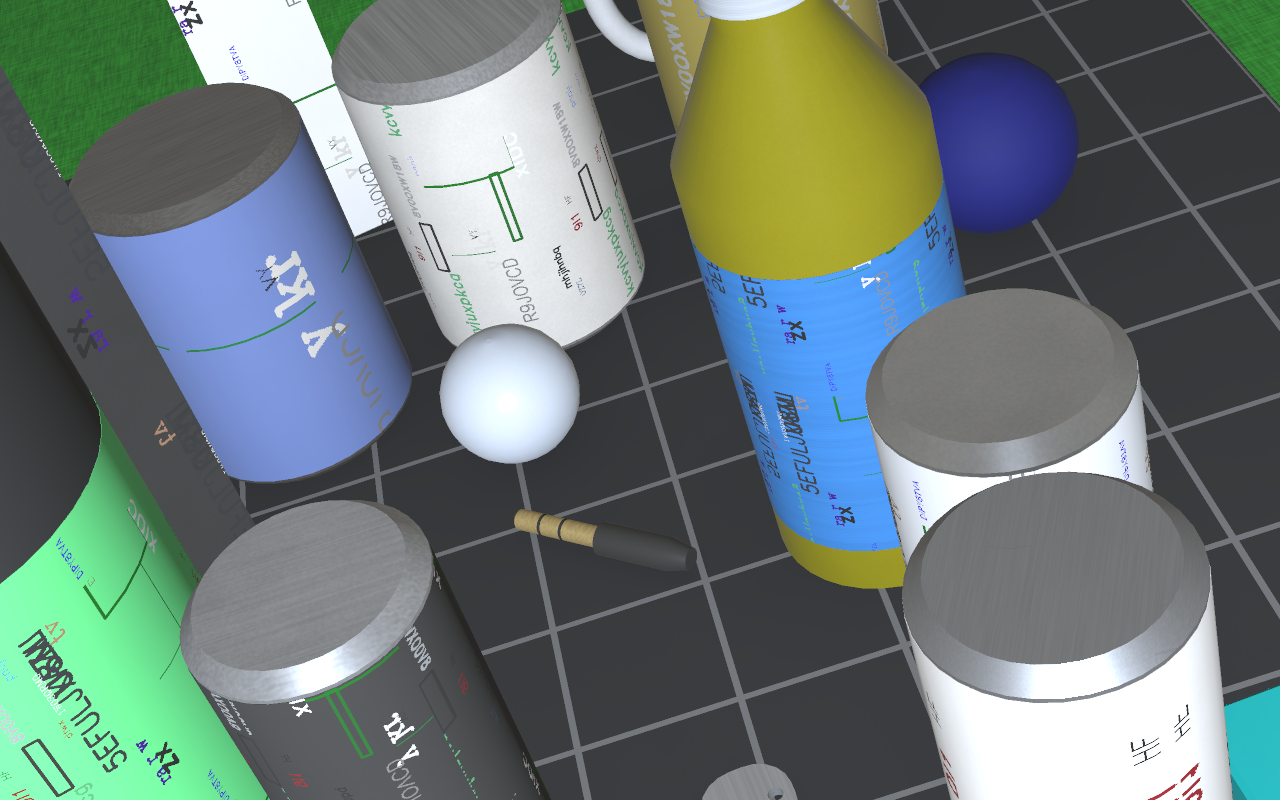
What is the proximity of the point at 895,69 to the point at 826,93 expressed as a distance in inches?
1.06

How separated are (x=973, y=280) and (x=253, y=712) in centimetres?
31.4

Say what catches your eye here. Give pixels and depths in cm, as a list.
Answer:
- can (247, 279): 56.6 cm

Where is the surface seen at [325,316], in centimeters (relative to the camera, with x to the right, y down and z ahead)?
(-9.6, -2.5, 58.8)

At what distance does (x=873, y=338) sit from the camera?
0.47 metres

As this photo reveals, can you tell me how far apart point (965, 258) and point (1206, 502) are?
13.4cm

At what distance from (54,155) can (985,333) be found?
2325mm

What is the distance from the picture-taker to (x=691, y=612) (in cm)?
53.3

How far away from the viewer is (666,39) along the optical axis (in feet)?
1.97

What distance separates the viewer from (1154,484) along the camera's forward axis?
52.4 cm

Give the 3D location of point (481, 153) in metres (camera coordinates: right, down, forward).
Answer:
(-0.048, -0.074, 0.579)

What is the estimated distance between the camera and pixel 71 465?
38.3 centimetres

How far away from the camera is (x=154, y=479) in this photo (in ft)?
1.69

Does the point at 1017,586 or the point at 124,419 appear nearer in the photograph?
the point at 1017,586

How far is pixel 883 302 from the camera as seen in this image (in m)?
0.46

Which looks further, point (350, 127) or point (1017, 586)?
point (350, 127)

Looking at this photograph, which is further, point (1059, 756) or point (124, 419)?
point (124, 419)

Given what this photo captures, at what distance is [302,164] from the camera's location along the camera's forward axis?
0.57m
